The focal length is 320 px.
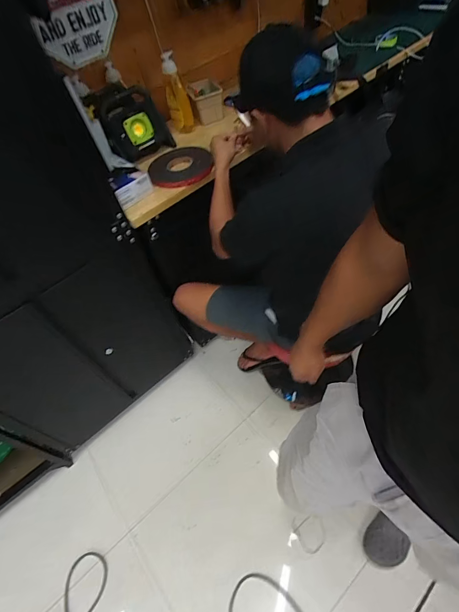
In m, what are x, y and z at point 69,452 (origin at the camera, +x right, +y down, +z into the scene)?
(-0.625, 0.571, 1.237)

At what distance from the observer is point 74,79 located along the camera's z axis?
1090 millimetres

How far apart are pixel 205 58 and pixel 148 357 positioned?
3.999 ft

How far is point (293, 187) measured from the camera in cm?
65.7

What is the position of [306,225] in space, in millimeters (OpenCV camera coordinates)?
(184, -190, 750)

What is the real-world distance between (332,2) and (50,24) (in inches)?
48.17

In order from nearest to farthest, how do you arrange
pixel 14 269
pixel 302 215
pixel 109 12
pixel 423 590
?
1. pixel 302 215
2. pixel 14 269
3. pixel 423 590
4. pixel 109 12

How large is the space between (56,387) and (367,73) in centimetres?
156.6

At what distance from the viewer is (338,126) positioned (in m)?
0.60

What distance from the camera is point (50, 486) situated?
1292 millimetres

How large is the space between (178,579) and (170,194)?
47.39 inches

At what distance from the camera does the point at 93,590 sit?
1.02 m

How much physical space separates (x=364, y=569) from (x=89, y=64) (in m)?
1.83

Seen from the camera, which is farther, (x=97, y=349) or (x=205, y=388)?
(x=205, y=388)

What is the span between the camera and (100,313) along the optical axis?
104.8cm

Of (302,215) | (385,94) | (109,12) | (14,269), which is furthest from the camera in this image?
(385,94)

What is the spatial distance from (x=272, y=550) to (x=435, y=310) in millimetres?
1025

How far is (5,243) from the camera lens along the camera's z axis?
789mm

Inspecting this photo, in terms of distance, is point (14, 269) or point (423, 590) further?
point (423, 590)

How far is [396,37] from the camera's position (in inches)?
50.56

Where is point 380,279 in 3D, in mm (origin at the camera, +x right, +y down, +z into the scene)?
(185, -32, 388)

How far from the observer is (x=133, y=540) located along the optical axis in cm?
108.3
